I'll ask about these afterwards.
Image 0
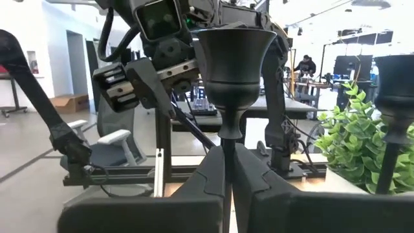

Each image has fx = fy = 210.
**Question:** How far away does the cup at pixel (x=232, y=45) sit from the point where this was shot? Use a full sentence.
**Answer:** Relative to the camera, the cup at pixel (x=232, y=45) sits at a depth of 0.09 m.

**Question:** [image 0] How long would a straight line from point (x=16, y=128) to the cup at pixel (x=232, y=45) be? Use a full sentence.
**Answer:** Between point (x=16, y=128) and the cup at pixel (x=232, y=45), the distance is 5.16 m.

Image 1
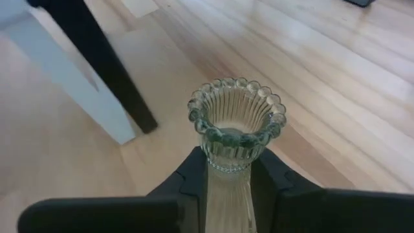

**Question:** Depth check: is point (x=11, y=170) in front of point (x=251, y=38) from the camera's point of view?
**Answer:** yes

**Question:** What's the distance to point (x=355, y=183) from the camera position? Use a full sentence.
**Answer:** In this image, the depth of point (x=355, y=183) is roughly 0.15 m.

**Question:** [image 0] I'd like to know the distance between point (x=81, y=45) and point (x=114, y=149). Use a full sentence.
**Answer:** From point (x=81, y=45) to point (x=114, y=149) it is 4.68 m.

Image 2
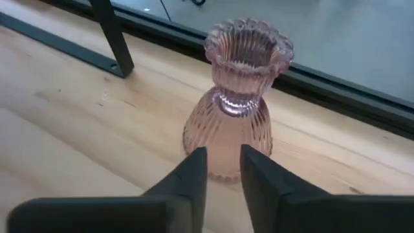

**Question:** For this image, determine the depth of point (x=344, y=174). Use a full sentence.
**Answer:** The distance from the camera to point (x=344, y=174) is 0.16 m.

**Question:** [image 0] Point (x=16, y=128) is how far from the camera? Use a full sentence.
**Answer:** Judging by eye, point (x=16, y=128) is 3.85 m from the camera.

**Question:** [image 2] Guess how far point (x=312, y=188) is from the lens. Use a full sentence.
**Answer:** Measured from the camera, point (x=312, y=188) is 0.06 m away.

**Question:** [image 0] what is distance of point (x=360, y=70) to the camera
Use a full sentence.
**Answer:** Point (x=360, y=70) is at a depth of 4.02 m.

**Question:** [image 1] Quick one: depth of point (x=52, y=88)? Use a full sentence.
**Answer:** The estimated depth of point (x=52, y=88) from the camera is 0.26 m.

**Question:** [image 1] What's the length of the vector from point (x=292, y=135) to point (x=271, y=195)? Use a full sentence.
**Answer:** From point (x=292, y=135) to point (x=271, y=195) it is 0.12 m.

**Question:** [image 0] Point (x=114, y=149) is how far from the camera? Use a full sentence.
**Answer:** The camera sees point (x=114, y=149) at a depth of 1.74 m.

